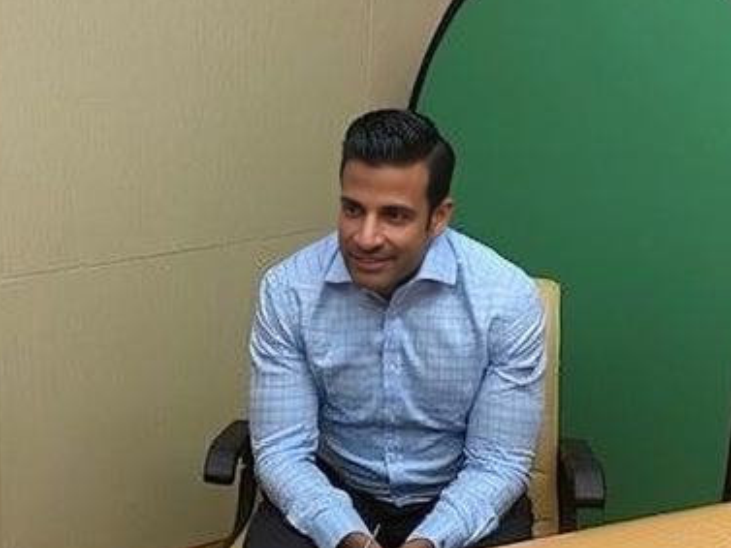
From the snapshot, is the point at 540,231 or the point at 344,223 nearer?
the point at 344,223

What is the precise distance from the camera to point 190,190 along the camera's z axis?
11.6 ft

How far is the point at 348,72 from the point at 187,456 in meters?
0.89

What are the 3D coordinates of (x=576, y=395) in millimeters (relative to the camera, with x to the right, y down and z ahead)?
(418, 244, 3530)

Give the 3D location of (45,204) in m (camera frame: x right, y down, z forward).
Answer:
(-0.61, -0.13, 3.29)

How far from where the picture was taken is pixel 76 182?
3.33 meters

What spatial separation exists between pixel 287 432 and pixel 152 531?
847mm

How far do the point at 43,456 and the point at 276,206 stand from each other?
739mm

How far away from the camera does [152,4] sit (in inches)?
133

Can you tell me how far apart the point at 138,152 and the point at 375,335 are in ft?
2.49

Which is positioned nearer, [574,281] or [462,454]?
[462,454]

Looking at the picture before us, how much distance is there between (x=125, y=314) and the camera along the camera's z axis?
3.48 m

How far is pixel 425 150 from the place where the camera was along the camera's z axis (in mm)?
2828

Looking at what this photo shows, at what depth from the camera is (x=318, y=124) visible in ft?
12.3

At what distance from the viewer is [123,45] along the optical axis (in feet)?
11.0

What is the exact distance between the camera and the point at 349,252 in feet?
9.44

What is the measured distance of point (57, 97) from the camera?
3.27 metres

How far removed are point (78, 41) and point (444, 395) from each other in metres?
0.99

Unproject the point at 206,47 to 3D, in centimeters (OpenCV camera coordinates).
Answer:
(-32, -45, 350)

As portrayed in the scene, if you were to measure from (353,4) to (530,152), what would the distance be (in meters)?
0.51
